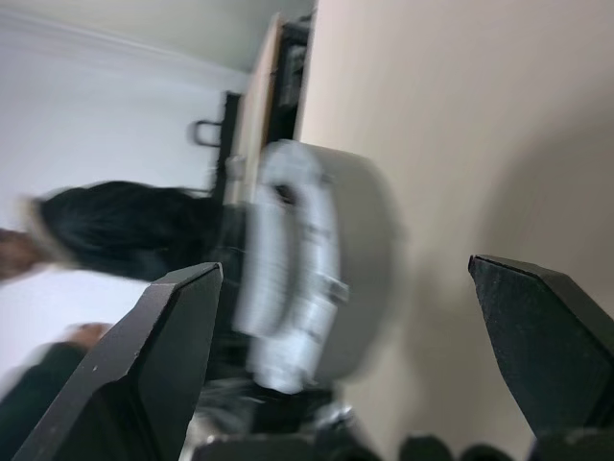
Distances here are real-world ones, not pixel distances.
(1) Tell me how far it is between pixel (499, 323) and pixel (596, 116).
Solution: 3.8 in
(2) Tell me how far it is between pixel (173, 315) and pixel (608, 401).
Solution: 2.9 in
(3) Tell me how far it is between pixel (153, 422) and pixel (542, 346).
Solution: 2.9 in
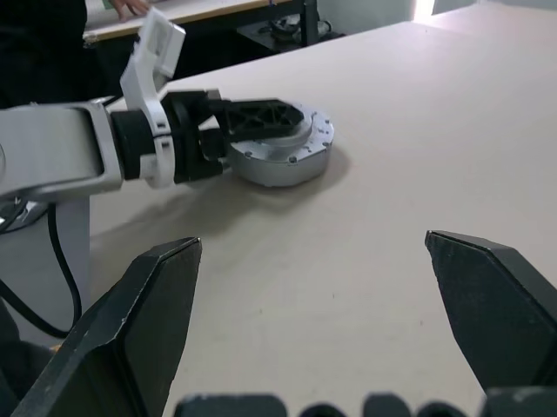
(4) Tell me how far it is between pixel (396, 178) and pixel (202, 145).
Solution: 6.6 in
(5) Tell me how far it is between pixel (211, 130) and pixel (495, 373).
Solution: 8.8 in
(6) Tell me how far it is between pixel (93, 182) and pixel (133, 302).
Solution: 6.6 in
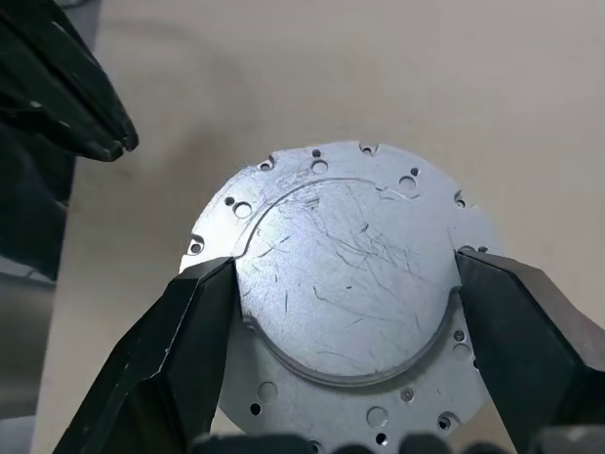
(7) Tell me how far it is between pixel (309, 440) and pixel (268, 120).
Solution: 5.7 in
(8) Tell me how far it is between pixel (335, 258) and pixel (492, 361).
Solution: 1.6 in
(9) Tell me how far it is between pixel (288, 261) and pixel (340, 207).
Solution: 0.8 in
